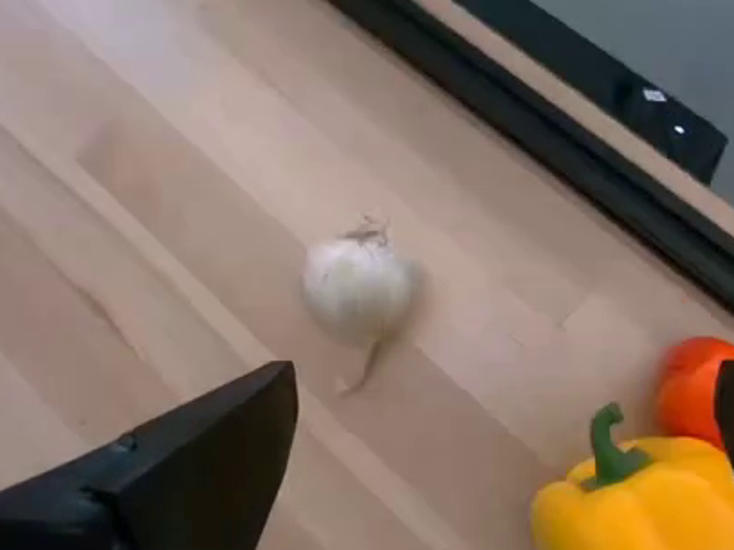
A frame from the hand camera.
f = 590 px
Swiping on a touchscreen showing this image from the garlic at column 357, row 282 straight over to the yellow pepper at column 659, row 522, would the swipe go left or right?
right
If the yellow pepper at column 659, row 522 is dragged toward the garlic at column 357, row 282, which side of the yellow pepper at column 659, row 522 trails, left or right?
right
